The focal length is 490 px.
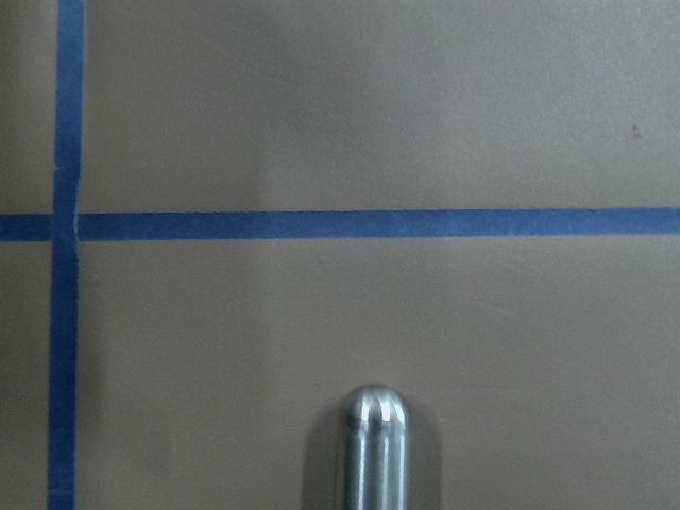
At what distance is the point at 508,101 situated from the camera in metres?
0.178

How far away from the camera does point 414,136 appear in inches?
6.98

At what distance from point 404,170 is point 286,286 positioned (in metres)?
0.059

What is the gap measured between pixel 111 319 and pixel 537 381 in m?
0.151

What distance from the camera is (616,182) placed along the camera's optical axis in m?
0.176

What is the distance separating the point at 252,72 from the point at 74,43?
0.066m

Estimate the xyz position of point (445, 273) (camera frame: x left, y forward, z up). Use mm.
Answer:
(-37, 175, -6)

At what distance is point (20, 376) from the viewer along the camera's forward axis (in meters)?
0.173

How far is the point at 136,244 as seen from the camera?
0.574ft

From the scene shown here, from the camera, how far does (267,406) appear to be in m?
0.172

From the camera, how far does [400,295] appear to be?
17.4cm

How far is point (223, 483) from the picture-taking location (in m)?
0.171

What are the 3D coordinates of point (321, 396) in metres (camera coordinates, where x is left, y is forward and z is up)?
(0.007, 0.172, -0.048)

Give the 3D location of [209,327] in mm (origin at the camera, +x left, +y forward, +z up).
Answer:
(46, 174, -25)

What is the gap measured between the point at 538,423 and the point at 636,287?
59 millimetres

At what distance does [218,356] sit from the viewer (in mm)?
173

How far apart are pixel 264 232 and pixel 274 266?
0.042 ft

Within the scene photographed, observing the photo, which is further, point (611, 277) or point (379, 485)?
point (611, 277)

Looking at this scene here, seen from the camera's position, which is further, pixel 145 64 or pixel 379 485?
pixel 145 64

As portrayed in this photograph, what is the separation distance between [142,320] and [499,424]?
130 millimetres
